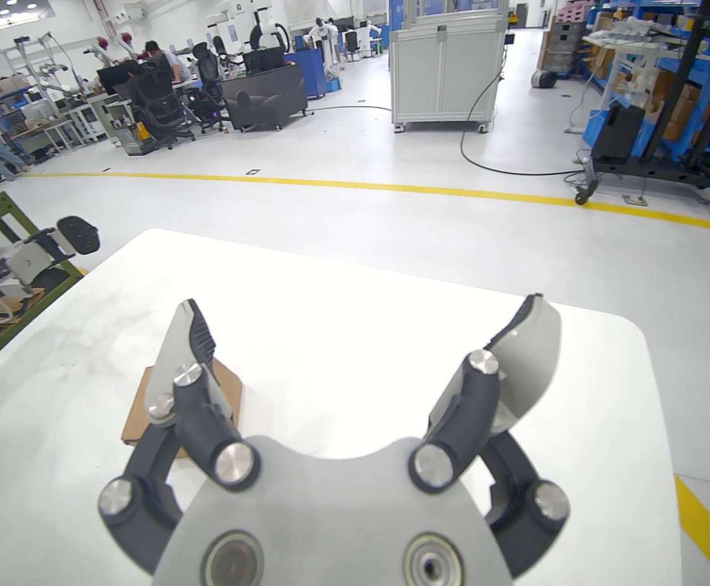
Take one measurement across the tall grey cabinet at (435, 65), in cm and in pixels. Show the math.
Actual size ≈ 88.0 cm
Edge pixels: (389, 65), (501, 66)
Size in the image = sqrt((501 - 389)^2 + (66 - 65)^2) = 112 px
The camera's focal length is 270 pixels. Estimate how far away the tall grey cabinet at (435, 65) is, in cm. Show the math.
Distance from the camera = focal length * actual size / size in the image = 270 * 88.0 / 112 = 212.1 cm
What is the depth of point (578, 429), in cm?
25.3
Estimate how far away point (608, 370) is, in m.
0.286
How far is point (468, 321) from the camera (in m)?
0.365
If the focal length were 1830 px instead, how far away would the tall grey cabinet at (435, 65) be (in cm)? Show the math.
Distance from the camera = focal length * actual size / size in the image = 1830 * 88.0 / 112 = 1437.9 cm
